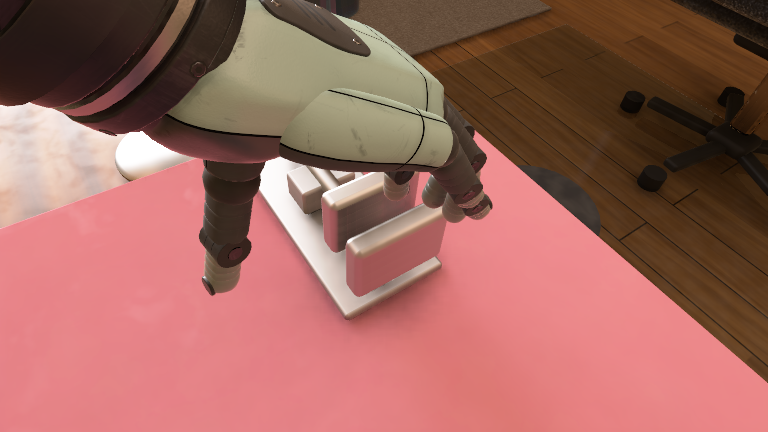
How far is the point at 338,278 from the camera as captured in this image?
372 mm

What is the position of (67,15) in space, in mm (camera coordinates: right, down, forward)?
(-54, -34, 83)

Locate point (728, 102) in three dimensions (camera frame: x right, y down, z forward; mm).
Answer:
(1230, -405, 1749)

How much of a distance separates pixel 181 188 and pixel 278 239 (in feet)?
0.35

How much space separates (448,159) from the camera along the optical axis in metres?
0.17

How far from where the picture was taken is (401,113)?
5.92 inches

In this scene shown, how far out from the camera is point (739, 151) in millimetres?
1547

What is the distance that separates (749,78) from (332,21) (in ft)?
7.94

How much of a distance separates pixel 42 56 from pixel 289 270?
30.3 cm

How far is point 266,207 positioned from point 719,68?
7.447 feet

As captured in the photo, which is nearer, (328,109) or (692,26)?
(328,109)

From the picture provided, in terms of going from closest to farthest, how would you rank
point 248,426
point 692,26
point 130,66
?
point 130,66
point 248,426
point 692,26

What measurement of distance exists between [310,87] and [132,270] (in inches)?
12.10

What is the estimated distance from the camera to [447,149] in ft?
0.53

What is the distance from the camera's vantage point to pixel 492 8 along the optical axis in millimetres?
2217

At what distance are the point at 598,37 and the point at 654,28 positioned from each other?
12.04 inches

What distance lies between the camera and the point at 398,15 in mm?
2131

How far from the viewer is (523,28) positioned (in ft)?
7.06

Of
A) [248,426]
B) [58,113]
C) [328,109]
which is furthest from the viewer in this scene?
[58,113]

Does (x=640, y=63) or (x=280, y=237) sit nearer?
(x=280, y=237)

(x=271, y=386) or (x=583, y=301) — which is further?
(x=583, y=301)

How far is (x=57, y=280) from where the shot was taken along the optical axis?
0.36m

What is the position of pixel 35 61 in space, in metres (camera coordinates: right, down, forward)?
(-0.062, -0.027, 0.087)
